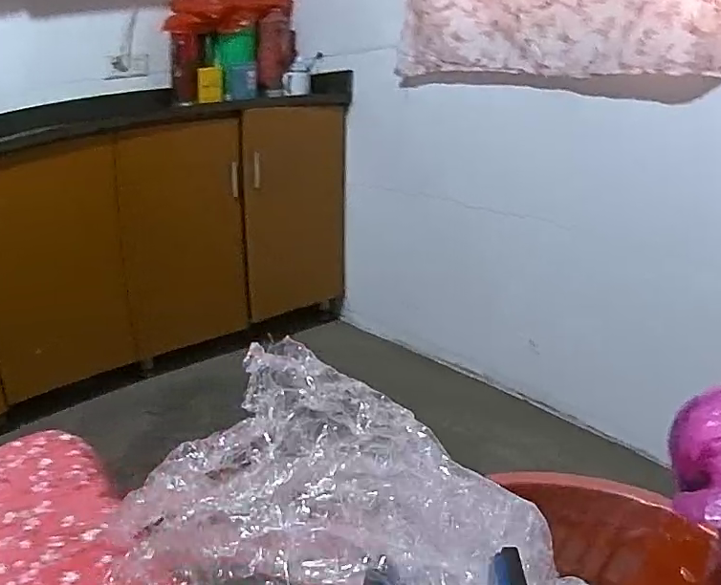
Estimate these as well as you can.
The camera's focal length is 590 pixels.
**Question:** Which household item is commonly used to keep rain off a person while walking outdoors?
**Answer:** An umbrella

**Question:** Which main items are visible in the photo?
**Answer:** Cabinets, clear plastic, patterned fabric, containers, a reddish-orange tub

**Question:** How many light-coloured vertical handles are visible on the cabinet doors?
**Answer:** Two

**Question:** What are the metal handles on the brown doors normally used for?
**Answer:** Opening and closing the doors

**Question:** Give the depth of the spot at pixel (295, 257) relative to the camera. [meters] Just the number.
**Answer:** 1.91

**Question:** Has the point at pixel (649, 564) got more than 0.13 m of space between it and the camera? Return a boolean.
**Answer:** True

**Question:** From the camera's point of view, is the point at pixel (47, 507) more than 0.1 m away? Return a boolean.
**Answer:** True

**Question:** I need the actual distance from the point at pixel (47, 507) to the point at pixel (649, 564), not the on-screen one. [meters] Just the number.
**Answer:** 0.42

